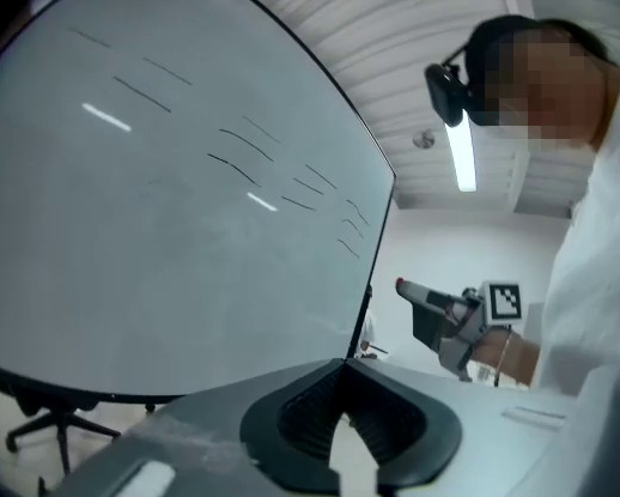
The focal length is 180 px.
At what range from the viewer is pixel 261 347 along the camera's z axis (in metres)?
0.38

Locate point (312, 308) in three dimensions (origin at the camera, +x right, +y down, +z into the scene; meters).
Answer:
(0.006, 0.166, 0.486)

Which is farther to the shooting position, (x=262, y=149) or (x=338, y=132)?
(x=338, y=132)

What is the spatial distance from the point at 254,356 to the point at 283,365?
0.334 ft

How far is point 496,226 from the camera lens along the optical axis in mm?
1642

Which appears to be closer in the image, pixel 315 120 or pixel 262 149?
pixel 262 149

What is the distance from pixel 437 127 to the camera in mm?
1389

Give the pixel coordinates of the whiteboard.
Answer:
(155, 195)

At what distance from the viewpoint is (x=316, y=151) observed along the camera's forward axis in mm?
454

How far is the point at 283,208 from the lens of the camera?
405 mm

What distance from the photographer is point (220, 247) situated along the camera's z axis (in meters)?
0.32

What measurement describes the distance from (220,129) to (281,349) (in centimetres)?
49.8

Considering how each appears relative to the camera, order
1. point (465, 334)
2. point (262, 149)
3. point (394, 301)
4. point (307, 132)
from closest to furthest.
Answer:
point (465, 334) < point (262, 149) < point (307, 132) < point (394, 301)

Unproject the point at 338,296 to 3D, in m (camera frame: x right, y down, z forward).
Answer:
(0.089, 0.154, 0.559)

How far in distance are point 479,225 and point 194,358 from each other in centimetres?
295.1

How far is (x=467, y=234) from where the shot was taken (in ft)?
6.14

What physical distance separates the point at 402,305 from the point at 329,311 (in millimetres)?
1953

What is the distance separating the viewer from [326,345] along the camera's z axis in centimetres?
53.6
